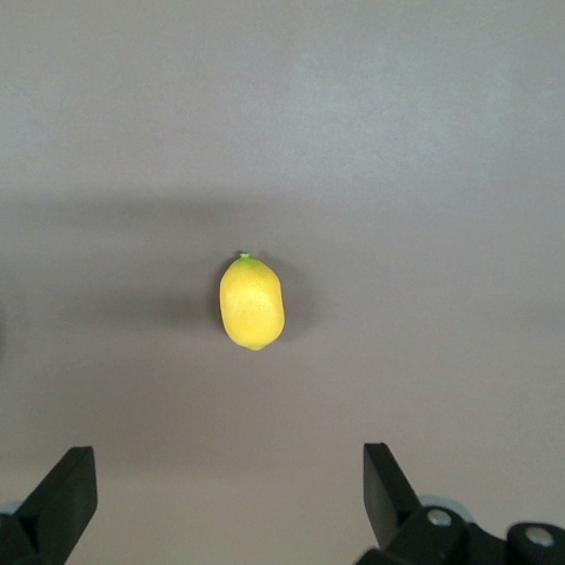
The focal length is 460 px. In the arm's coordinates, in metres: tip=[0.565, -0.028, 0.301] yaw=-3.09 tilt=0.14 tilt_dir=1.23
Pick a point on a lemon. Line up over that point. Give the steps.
Lemon: pixel (251, 287)
Where the gripper would land: (260, 283)
Gap right in the picture ≈ -0.008 m
Gap up in the picture ≈ -0.004 m
Picture right, in the arm's axes = (cos(yaw), sin(yaw)) = (cos(-3.09), sin(-3.09)) = (-0.999, -0.052)
Picture up, in the arm's axes = (-sin(yaw), cos(yaw)) = (0.052, -0.999)
Move = gap right × picture right + gap up × picture up = -0.008 × (-0.999, -0.052) + (-0.004) × (0.052, -0.999) = (0.008, 0.004) m
Target = tip + move = (0.565, -0.028) + (0.008, 0.004) = (0.573, -0.024) m
Distance to move = √(0.008² + 0.004²) = 0.009 m
Lined up already (within 0.02 m)? 0.009 < 0.02, so yes
